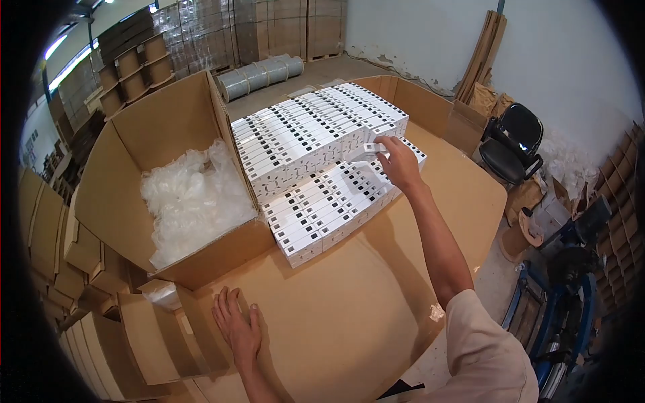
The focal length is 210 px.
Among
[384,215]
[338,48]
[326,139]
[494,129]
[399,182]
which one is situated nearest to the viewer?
[399,182]

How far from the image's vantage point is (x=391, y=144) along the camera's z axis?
425 millimetres

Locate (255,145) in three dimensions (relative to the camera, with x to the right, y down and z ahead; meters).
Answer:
(-0.199, -0.105, 0.474)

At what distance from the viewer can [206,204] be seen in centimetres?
43.1

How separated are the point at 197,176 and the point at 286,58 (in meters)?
3.313

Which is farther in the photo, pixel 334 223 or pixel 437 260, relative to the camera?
pixel 334 223

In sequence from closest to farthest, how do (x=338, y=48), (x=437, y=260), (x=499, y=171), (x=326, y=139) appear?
(x=437, y=260) → (x=326, y=139) → (x=499, y=171) → (x=338, y=48)

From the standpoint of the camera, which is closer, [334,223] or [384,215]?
[334,223]

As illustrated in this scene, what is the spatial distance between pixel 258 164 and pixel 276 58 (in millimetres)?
3420

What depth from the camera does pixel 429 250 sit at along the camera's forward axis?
36.7 centimetres

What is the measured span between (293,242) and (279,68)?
119.87 inches

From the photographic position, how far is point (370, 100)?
0.659 metres

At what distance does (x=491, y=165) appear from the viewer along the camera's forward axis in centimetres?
137.6

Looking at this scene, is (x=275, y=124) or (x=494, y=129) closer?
(x=275, y=124)

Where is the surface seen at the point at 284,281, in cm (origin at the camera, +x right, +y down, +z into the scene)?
(-12.3, 22.4, 44.6)

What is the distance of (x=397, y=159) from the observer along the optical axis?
412 millimetres

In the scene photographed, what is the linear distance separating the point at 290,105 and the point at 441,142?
2.203 feet

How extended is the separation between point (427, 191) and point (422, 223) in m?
0.070

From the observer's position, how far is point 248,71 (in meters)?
2.440

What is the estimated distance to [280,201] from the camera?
0.482 meters

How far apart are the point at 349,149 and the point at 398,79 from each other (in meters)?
0.551

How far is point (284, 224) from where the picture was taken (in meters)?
0.443

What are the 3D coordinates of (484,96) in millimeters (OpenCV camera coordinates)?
(1957, -1216, 2009)
